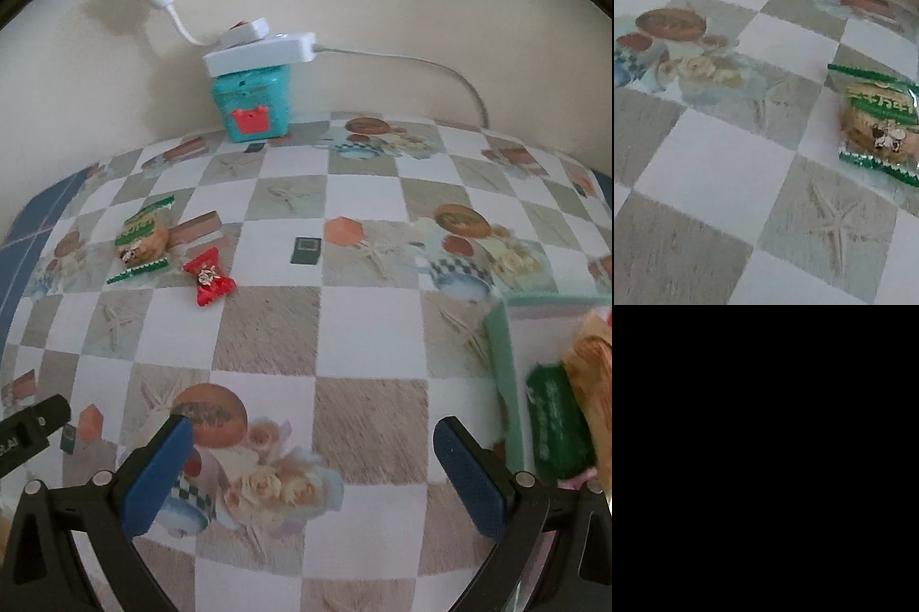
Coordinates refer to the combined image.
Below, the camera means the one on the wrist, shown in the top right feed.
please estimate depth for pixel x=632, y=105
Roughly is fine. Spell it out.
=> Twenty centimetres
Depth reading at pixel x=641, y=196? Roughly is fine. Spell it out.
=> Seventeen centimetres
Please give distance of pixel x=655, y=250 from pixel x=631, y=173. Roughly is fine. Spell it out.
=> Four centimetres
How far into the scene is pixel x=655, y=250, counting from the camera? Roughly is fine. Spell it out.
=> Fifteen centimetres
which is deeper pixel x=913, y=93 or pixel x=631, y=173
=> Pixel x=913, y=93
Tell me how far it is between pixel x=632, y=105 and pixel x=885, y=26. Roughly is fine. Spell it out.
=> Twenty-four centimetres
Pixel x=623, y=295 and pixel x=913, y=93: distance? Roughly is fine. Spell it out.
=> Twenty-one centimetres
